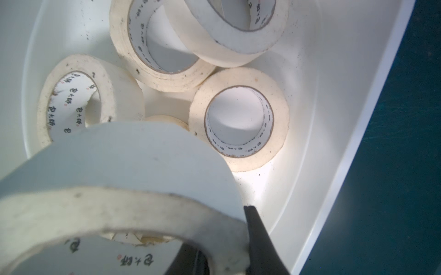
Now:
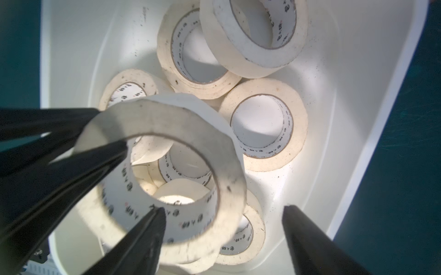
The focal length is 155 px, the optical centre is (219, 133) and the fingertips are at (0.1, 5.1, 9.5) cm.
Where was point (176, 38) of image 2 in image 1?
[134, 16]
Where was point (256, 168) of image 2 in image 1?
[235, 168]
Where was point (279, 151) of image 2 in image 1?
[259, 149]
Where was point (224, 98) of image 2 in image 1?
[196, 90]
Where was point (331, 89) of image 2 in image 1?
[313, 82]
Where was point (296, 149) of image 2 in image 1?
[277, 147]
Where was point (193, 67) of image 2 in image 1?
[160, 54]
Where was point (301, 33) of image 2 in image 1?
[281, 14]
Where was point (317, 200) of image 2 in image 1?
[299, 199]
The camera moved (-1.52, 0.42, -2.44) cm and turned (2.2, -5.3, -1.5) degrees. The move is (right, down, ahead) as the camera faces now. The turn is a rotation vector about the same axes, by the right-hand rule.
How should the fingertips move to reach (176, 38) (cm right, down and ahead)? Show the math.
In image 1: (134, 16)
Lens distortion: small
Corrected for the turn = (134, 16) rotated by (-2.2, 5.3, 1.5) degrees = (157, 28)
Shift in x = 157 - 176 = -19 px
Pixels from centre = 157 - 219 = -62 px
Depth = (focal length * move right - pixels from centre * move ahead) / shift = (155 * (-1.52) - (-62) * (-2.44)) / (-19) = (-235.6 - 151.28) / (-19) = -386.88 / (-19) = 20.4 cm
Right of the camera ≈ -5.7 cm
Down from the camera ≈ -11.7 cm
Offset = (right, down, depth) - fingertips = (-5.7, -11.7, 20.4) - (0.1, 5.1, 9.5) = (-5.8, -16.8, 10.9) cm
Is that point where the fingertips would close? no
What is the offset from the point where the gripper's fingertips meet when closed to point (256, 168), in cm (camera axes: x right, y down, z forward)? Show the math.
In image 1: (235, 168)
Lens distortion: small
Corrected for the turn = (235, 168) rotated by (-2.2, 5.3, 1.5) degrees = (249, 175)
Shift in x = 249 - 256 = -7 px, too small to triangulate
Depth ≈ 21.3 cm
Right of the camera ≈ 5.1 cm
Down from the camera ≈ 4.5 cm
Offset = (right, down, depth) - fingertips = (5.1, 4.5, 21.3) - (0.1, 5.1, 9.5) = (5.0, -0.6, 11.8) cm
Is that point where the fingertips would close? no
